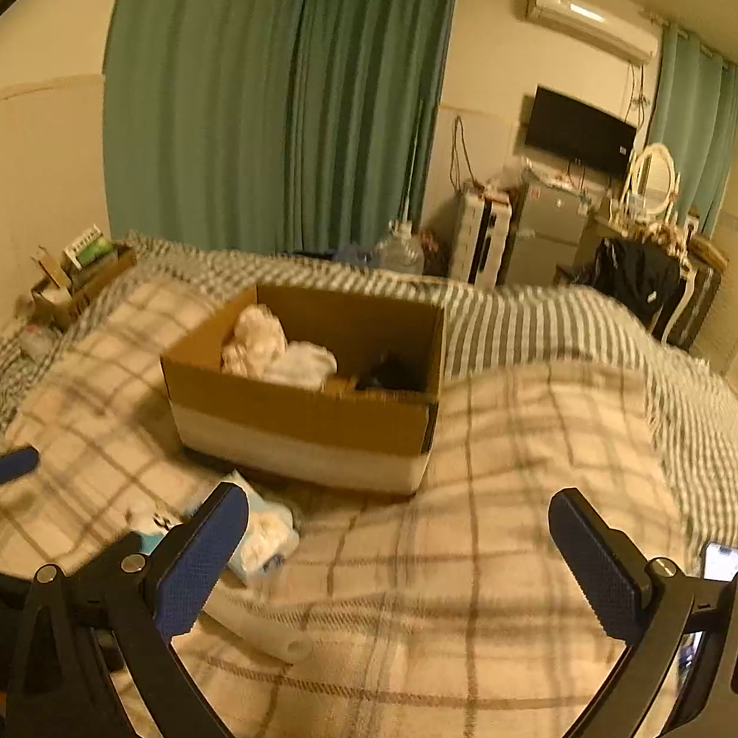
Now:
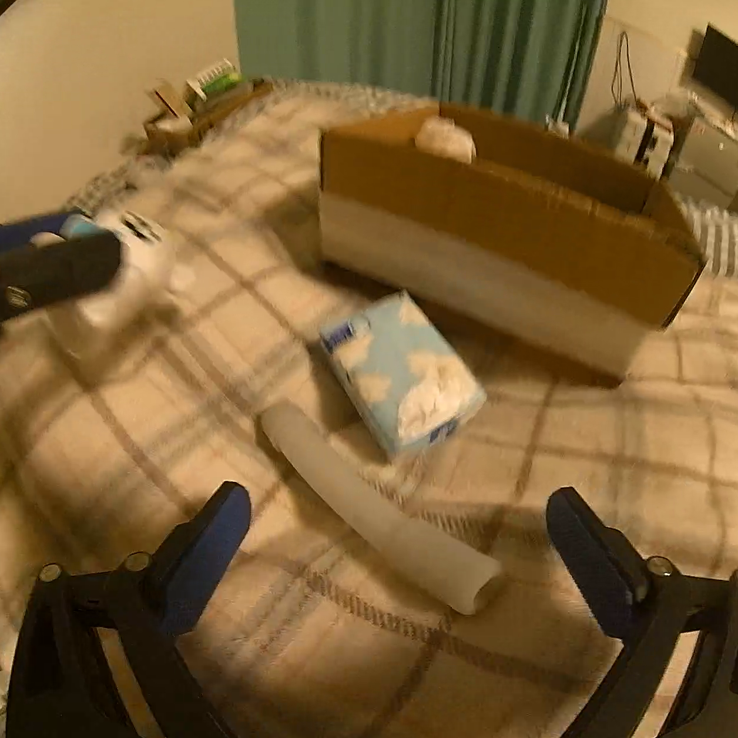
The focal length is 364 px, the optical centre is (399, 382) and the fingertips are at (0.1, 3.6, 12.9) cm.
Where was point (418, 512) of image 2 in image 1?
[266, 614]
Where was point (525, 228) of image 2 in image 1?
[300, 419]
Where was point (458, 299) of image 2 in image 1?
[279, 468]
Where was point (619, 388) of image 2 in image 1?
[410, 500]
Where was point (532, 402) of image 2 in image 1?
[342, 527]
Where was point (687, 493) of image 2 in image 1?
[450, 571]
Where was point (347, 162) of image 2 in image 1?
[179, 382]
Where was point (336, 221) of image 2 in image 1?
[184, 422]
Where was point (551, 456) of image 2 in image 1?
[345, 566]
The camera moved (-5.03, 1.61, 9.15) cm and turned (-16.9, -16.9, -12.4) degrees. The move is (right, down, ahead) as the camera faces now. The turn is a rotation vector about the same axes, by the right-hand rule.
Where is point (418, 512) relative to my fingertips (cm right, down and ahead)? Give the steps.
Same point in image 1: (266, 614)
Lens distortion: too large to triangulate
Estimated depth ~ 13.6 cm
Right of the camera ~ 0.7 cm
Down from the camera ~ 5.1 cm
Offset = (right, down, depth) - fingertips = (0.7, 5.1, 13.6) - (0.1, 3.6, 12.9) = (0.6, 1.5, 0.7) cm
Between the fingers? maybe
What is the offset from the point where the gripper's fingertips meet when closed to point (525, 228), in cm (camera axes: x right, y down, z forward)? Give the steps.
Same point in image 1: (300, 419)
Lens distortion: too large to triangulate
Estimated depth ~ 15.1 cm
Right of the camera ~ 5.8 cm
Down from the camera ~ -7.2 cm
Offset = (right, down, depth) - fingertips = (5.8, -7.2, 15.1) - (0.1, 3.6, 12.9) = (5.7, -10.8, 2.2) cm
Between the fingers? no
